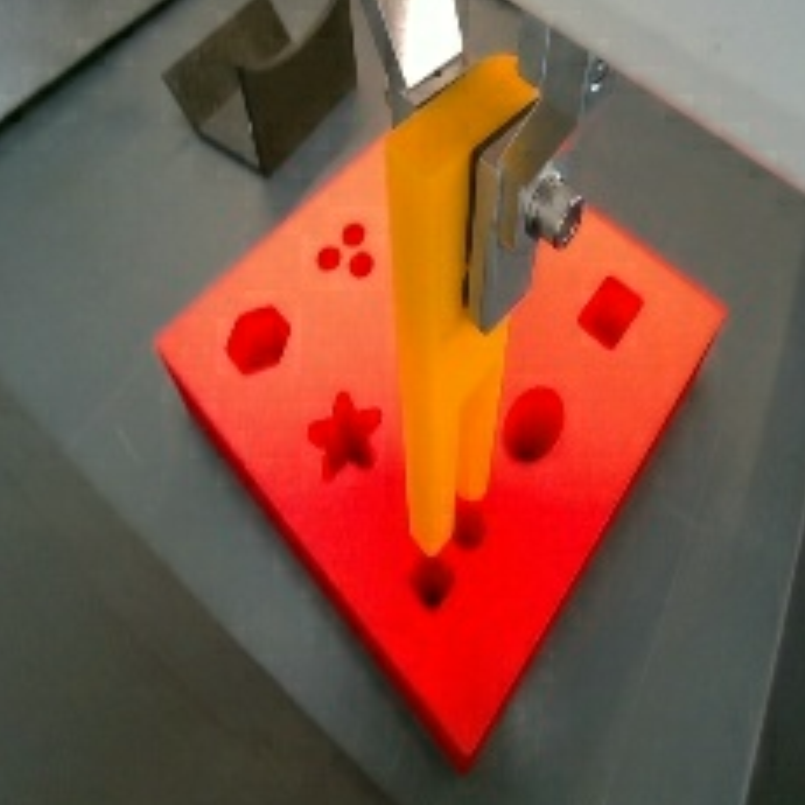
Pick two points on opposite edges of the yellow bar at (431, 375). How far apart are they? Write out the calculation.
Real size ≈ 13.5 cm
Edges: (413, 535), (465, 80)
Size in the image = √((465 - 413)² + (535 - 80)²) = 458 px
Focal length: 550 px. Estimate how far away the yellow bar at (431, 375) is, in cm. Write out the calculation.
Depth = focal length · real size / size in the image = 550 · 13.5 / 458 = 16.2 cm
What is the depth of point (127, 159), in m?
0.450
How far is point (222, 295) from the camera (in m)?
0.315
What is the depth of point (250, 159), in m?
0.438
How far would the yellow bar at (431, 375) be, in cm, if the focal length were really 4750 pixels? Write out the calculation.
Depth = focal length · real size / size in the image = 4750 · 13.5 / 458 = 140.0 cm
